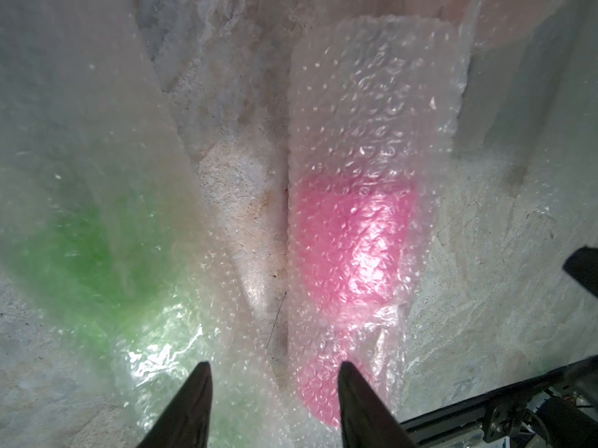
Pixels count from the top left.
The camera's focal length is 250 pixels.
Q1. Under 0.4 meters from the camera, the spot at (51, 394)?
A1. Yep

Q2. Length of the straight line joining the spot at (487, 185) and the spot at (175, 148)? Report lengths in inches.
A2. 12.0 inches

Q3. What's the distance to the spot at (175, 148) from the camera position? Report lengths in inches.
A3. 6.6 inches

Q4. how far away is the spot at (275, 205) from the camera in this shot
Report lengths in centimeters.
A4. 20.4 centimeters

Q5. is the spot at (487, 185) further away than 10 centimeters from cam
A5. Yep

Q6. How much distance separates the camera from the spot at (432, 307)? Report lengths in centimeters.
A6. 30.2 centimeters

